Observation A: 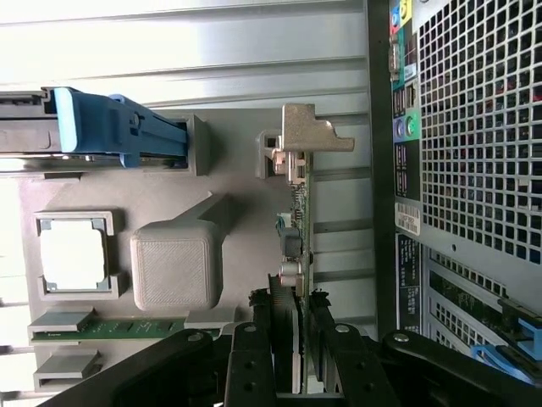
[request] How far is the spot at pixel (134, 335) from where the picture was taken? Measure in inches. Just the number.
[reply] 9
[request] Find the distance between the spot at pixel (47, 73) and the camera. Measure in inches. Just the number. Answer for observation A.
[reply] 9
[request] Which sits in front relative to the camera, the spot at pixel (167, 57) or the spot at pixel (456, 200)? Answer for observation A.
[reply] spot at pixel (456, 200)
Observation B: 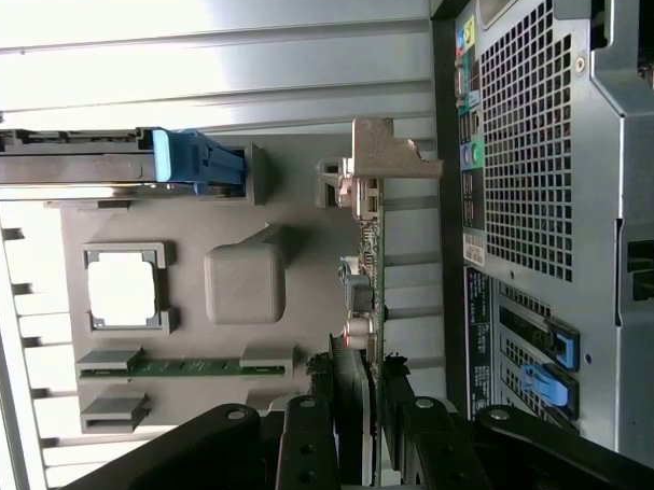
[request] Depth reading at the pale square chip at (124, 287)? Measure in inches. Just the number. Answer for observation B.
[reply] 11
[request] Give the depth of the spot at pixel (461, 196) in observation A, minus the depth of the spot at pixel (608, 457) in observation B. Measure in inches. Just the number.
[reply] 3
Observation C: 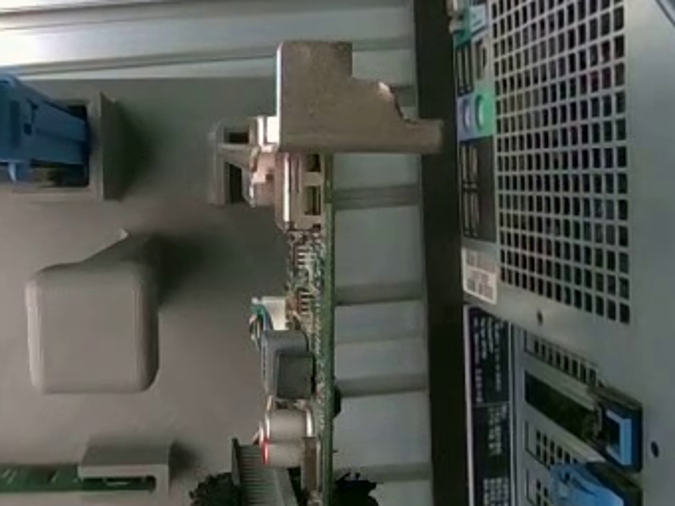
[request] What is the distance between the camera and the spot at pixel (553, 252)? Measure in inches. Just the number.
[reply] 9
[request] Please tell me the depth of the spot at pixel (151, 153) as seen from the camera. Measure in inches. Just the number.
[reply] 12
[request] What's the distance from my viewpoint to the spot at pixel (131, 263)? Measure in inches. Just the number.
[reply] 7
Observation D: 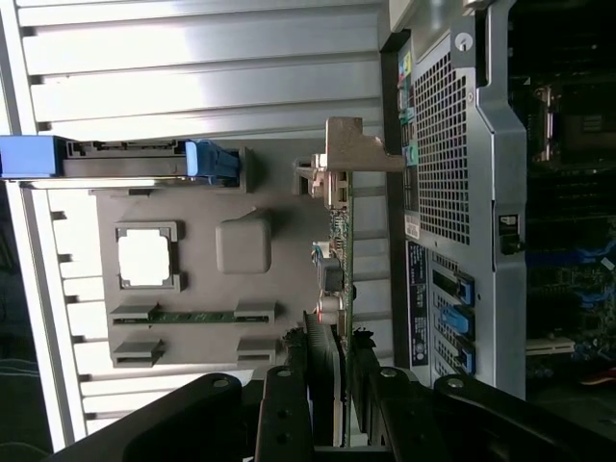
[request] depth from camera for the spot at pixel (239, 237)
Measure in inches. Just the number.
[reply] 8
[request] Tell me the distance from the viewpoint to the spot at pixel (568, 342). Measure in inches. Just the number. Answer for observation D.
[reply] 13
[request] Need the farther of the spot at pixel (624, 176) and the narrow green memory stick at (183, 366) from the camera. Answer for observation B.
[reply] narrow green memory stick at (183, 366)
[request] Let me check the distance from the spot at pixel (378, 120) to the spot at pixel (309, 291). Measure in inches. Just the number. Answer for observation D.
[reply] 7
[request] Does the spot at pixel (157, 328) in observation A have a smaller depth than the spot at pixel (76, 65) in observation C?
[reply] yes
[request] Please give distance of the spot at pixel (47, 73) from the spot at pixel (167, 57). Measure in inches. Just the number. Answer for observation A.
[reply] 3
